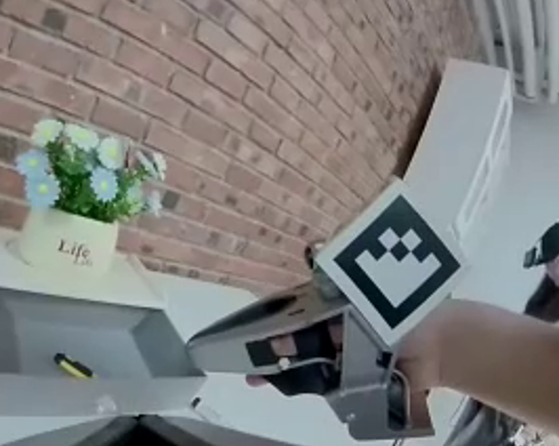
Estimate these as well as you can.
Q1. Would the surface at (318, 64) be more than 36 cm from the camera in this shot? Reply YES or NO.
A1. YES.

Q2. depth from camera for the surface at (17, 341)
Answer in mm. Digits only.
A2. 238

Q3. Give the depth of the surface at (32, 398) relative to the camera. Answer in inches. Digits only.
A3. 7.0

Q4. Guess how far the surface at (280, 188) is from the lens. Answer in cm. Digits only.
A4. 95.2

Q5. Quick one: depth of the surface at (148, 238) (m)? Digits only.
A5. 0.682

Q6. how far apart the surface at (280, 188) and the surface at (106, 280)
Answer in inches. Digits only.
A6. 25.8

